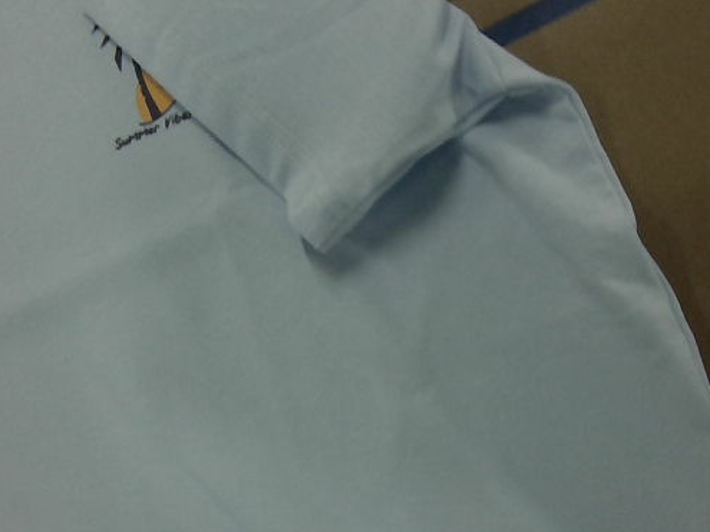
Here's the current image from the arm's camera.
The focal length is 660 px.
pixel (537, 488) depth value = 22.1 centimeters.
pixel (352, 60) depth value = 25.4 centimeters.
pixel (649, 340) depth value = 21.3 centimeters.
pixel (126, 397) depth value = 27.7 centimeters.
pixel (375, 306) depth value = 24.5 centimeters.
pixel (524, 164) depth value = 23.1 centimeters.
